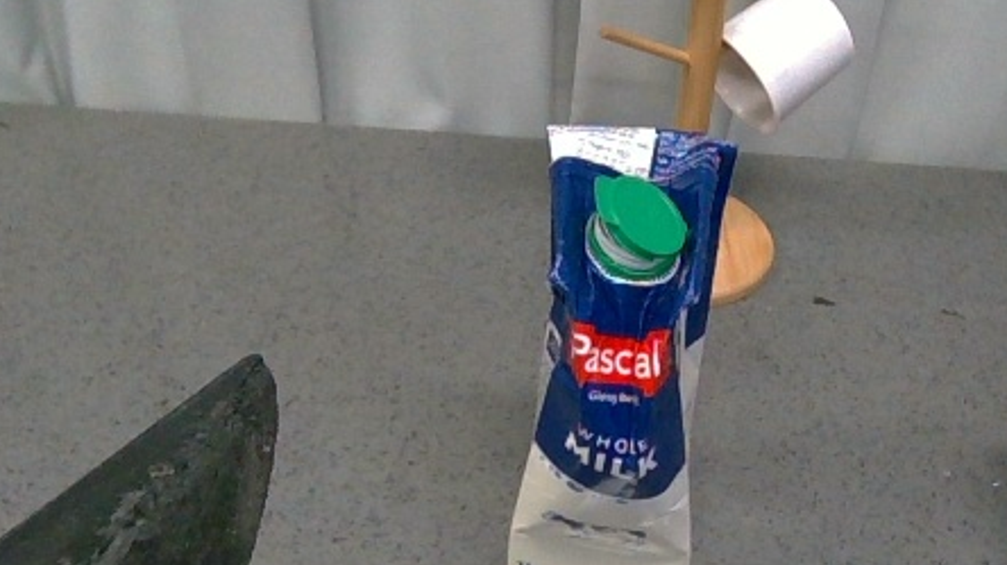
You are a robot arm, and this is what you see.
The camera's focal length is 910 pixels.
(1) A horizontal line sweeps up the photo from the bottom edge. Which of the wooden mug tree or the cup does it touch first?
Solution: the wooden mug tree
(2) If the gripper ignored the item closer to the image's top edge, which of the cup or the wooden mug tree would it pick?
Solution: the wooden mug tree
